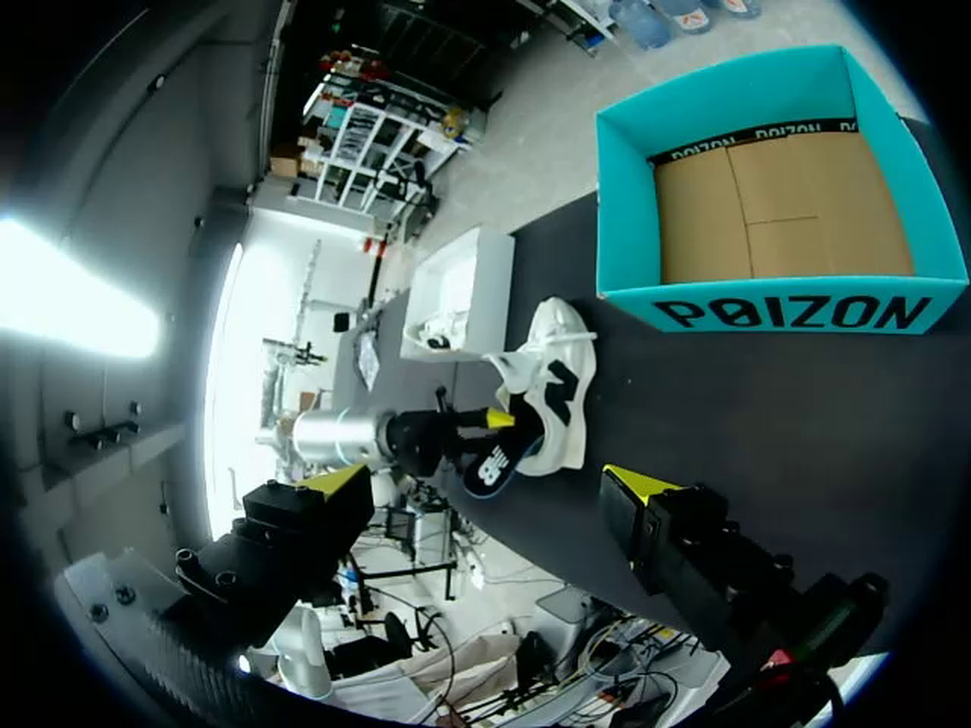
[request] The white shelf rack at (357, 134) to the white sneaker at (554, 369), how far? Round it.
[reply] Around 378 centimetres
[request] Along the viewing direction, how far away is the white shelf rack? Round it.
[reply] Around 277 centimetres
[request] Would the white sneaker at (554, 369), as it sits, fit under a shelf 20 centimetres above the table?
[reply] Yes
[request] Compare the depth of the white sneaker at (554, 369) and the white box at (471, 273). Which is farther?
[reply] The white box
